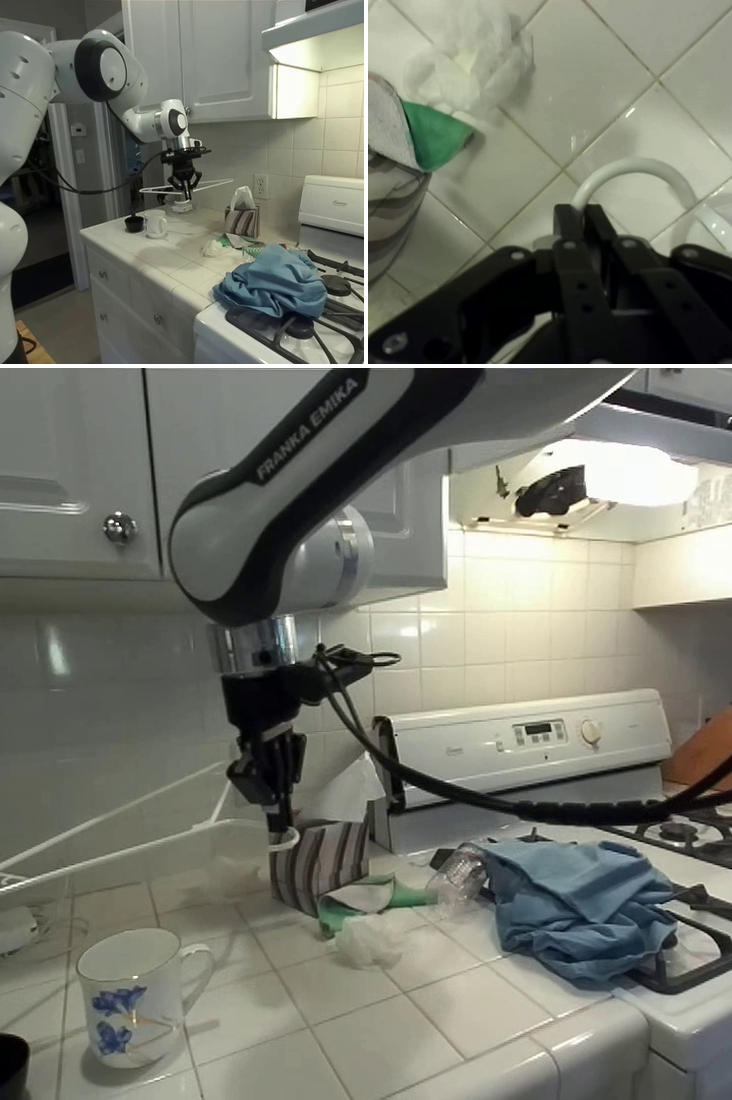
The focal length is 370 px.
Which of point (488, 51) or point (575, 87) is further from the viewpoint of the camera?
point (575, 87)

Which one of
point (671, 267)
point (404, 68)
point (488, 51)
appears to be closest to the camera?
point (671, 267)

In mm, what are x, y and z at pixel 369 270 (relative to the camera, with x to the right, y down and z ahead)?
(-146, 72, 287)

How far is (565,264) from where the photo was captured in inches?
4.52

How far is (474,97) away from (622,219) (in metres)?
0.182

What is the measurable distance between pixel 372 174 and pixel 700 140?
281 mm

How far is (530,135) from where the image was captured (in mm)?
343

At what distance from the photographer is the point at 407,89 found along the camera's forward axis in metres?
0.326

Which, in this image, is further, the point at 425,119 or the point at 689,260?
the point at 425,119

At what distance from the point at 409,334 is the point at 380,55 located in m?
0.307

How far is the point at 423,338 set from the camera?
8.3 centimetres

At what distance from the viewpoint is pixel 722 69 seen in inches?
12.66

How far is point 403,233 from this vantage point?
0.342m

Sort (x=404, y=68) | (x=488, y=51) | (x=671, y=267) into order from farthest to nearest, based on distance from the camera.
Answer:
(x=404, y=68) > (x=488, y=51) > (x=671, y=267)

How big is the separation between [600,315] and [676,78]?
0.280 m

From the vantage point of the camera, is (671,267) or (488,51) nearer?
(671,267)

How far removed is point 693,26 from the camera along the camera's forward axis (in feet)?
1.023

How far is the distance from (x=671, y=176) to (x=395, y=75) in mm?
267

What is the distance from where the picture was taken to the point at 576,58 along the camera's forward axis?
321 millimetres

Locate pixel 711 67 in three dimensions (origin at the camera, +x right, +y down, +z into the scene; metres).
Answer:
(0.132, -0.094, 0.321)

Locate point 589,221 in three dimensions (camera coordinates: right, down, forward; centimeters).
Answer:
(1.6, 1.7, 15.8)

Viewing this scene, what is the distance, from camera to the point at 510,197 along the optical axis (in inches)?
14.28

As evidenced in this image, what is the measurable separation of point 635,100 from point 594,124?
4.1 cm
